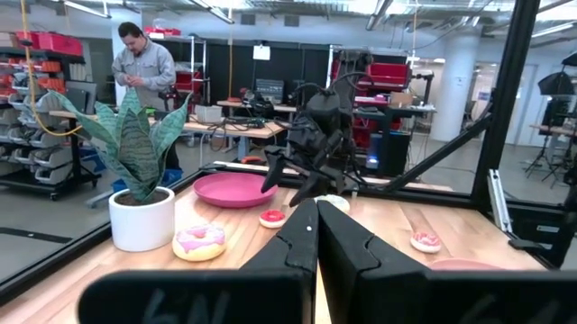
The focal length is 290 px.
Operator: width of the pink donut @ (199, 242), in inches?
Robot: about 3.0 inches
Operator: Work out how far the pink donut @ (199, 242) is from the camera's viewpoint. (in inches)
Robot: about 17.2 inches
